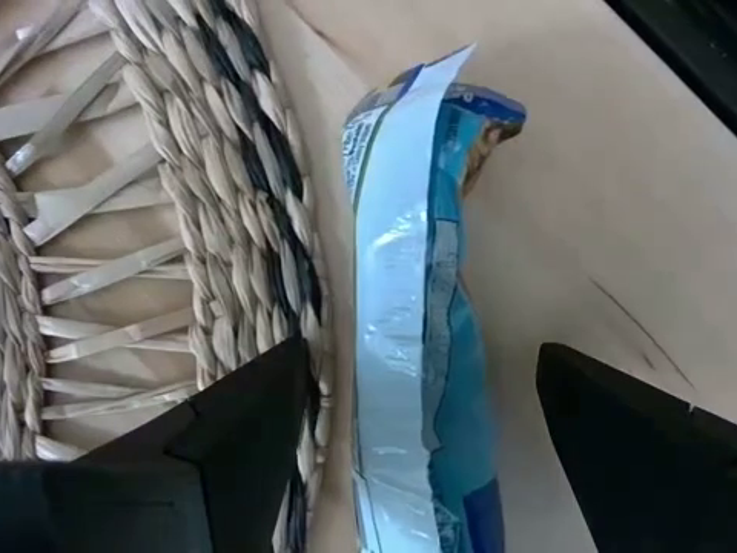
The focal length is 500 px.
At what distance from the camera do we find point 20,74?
0.115 metres

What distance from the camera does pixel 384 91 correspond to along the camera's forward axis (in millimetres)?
106

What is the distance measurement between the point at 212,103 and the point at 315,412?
7.3 centimetres

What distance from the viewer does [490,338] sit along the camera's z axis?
0.371ft

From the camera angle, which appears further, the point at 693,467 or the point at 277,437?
the point at 277,437

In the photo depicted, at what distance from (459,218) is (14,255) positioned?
0.100 m

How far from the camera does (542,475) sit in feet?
0.370

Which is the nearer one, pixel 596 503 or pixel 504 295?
pixel 596 503

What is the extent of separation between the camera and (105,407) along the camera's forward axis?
11.4 cm

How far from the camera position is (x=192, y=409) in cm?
7.3

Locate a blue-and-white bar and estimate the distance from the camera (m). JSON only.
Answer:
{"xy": [413, 338], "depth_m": 0.088}

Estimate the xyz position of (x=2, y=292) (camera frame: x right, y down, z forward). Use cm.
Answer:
(-8.2, 0.4, 11.4)

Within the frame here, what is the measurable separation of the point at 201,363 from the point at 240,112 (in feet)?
0.185

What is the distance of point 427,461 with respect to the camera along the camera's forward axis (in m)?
0.089

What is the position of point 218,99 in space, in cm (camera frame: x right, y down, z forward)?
(-3.3, -3.9, 11.2)

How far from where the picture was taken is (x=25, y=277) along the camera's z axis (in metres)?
0.114

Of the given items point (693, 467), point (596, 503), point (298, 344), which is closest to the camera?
point (693, 467)

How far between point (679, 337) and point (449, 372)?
0.061m
